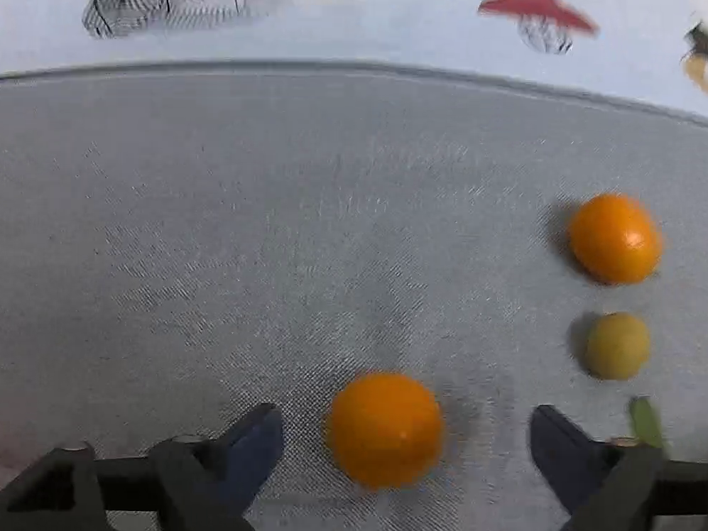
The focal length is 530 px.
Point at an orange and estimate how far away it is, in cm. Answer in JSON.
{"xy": [384, 427], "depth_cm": 15.3}
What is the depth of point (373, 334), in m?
0.196
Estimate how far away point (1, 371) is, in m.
0.160
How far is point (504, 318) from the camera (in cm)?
20.7
